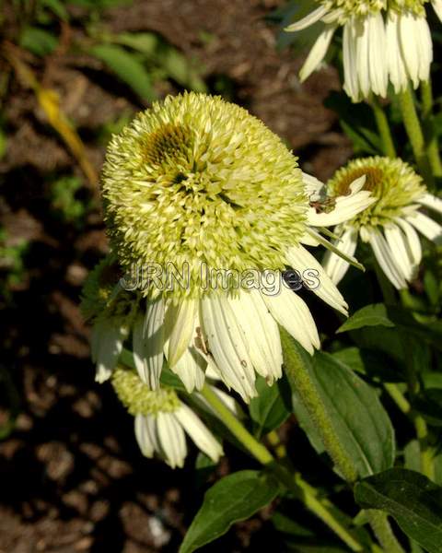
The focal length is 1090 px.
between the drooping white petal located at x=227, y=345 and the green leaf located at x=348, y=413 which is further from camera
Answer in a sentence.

Of the pair the drooping white petal located at x=227, y=345 and the green leaf located at x=348, y=413, the one farther out is the green leaf.

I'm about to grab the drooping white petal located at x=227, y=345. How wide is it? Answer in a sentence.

Width-wise, the drooping white petal located at x=227, y=345 comes in at 0.4 inches.

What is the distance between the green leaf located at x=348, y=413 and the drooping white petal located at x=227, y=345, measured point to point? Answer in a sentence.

Measured in 3D, the distance from the green leaf located at x=348, y=413 to the drooping white petal located at x=227, y=345 is 3.3 inches.

